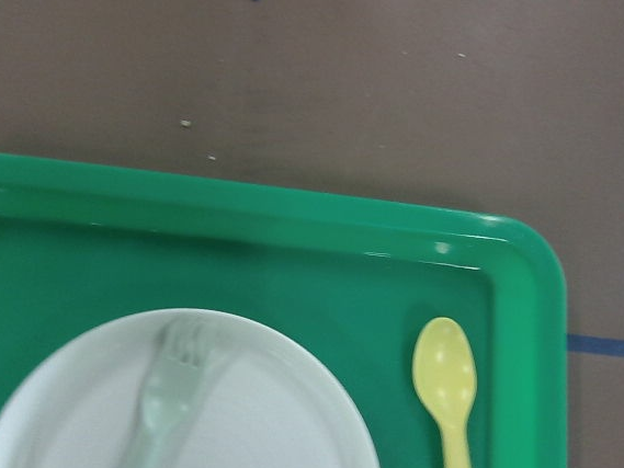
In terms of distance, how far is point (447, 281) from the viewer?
0.935 ft

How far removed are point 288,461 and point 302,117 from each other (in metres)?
0.185

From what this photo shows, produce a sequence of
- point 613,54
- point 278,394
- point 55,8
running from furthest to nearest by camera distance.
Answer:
1. point 613,54
2. point 55,8
3. point 278,394

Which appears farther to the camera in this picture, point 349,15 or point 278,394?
point 349,15

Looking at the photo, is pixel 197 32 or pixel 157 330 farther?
pixel 197 32

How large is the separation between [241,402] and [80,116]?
0.571ft

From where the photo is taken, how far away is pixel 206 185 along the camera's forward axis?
9.69 inches

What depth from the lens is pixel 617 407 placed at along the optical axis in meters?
0.288

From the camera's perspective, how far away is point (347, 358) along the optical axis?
0.273 meters

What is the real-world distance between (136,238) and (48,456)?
11.3 centimetres

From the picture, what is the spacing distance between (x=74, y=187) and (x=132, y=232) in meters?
0.040

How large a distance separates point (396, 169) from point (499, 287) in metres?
0.089

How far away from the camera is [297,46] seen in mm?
297

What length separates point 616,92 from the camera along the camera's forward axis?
1.042 feet

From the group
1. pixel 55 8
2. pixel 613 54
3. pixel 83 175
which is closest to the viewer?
pixel 83 175

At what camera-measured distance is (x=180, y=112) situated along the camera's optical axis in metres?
0.283

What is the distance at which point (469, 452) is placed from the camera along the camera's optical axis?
0.890 feet

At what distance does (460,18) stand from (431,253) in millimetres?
149

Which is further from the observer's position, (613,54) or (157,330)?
(613,54)

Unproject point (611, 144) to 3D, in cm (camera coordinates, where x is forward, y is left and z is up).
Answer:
(31.2, -18.5, 5.6)

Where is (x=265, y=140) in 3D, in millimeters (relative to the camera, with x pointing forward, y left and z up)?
(287, 26, 52)

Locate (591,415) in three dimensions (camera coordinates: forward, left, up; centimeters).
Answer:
(28.5, -16.0, -10.4)

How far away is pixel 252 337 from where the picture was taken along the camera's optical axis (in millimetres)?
255
